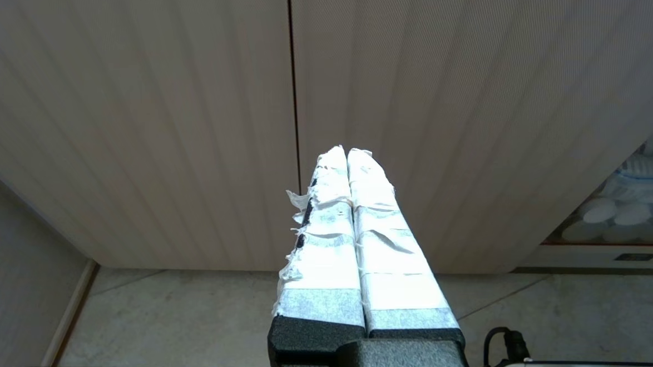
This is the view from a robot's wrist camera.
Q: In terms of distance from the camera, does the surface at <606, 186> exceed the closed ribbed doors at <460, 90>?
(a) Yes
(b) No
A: (a) Yes
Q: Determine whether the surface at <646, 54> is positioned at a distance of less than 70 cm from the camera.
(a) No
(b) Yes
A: (b) Yes
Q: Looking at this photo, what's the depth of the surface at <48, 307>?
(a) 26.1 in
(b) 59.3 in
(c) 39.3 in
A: (a) 26.1 in
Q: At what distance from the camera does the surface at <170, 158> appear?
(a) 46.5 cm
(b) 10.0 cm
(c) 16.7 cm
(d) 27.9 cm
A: (a) 46.5 cm
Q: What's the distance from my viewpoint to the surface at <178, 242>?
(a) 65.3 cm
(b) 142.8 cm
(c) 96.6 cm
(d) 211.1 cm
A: (a) 65.3 cm
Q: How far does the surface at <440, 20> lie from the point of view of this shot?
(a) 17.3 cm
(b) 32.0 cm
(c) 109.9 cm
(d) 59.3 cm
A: (b) 32.0 cm
